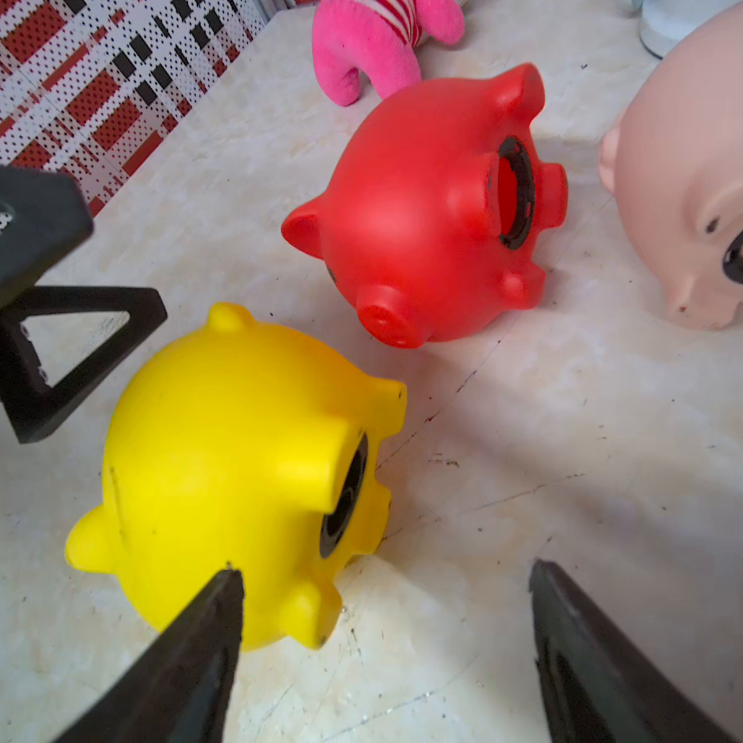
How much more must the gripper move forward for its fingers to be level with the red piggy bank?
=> 110 mm
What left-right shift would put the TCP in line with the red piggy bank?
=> 22 mm right
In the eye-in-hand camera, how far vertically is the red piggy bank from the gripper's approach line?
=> 69 mm up
